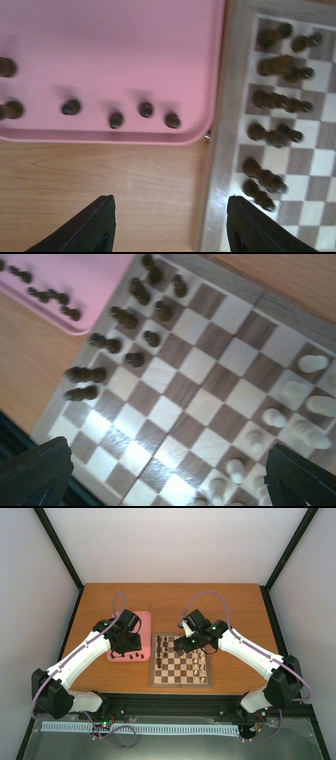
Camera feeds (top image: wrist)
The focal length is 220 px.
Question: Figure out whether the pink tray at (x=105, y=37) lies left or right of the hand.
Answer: left

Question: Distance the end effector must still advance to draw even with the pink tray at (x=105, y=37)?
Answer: 0.154 m

